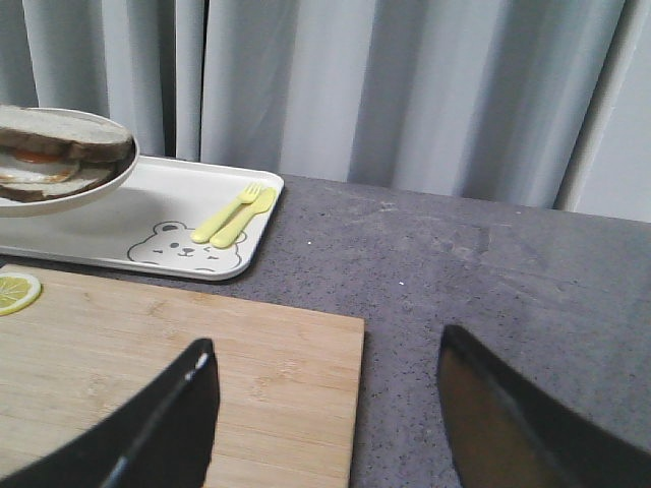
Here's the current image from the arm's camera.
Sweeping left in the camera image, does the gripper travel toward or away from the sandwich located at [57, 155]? toward
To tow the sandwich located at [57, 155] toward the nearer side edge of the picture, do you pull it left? yes
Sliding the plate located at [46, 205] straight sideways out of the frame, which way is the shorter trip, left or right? left
